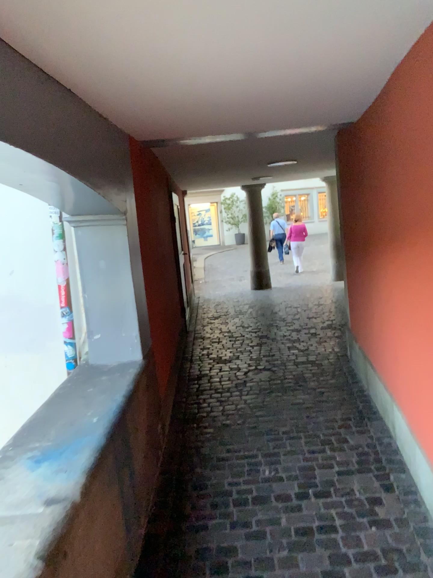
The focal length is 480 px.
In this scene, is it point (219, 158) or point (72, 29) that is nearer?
point (72, 29)

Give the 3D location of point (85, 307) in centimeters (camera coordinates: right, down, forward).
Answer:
(-75, 14, 276)

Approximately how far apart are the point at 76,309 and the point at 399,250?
5.85ft

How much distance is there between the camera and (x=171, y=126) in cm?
277

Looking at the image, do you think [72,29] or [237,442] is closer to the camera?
[72,29]

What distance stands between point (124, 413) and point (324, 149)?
9.22ft

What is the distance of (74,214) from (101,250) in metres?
0.25

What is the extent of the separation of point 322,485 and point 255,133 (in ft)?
7.19

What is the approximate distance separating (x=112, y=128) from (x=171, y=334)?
197 cm

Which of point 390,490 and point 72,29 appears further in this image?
point 390,490

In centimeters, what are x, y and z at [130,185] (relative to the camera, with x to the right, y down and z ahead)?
(-50, -57, 282)

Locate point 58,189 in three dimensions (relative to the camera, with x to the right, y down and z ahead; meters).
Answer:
(-0.67, -0.40, 2.06)

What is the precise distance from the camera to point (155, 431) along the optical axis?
2.92 m

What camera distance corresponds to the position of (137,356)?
2760 millimetres

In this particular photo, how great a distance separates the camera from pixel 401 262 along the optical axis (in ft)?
7.77

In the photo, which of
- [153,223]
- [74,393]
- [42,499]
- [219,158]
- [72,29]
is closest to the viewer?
[72,29]

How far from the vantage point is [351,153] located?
3379 mm

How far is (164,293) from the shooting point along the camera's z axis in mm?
3953

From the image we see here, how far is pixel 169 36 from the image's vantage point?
1436mm

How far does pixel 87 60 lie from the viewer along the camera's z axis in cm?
155

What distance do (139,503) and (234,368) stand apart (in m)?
2.39

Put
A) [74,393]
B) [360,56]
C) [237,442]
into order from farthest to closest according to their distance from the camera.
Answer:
[237,442] > [74,393] > [360,56]

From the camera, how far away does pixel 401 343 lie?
2.50m
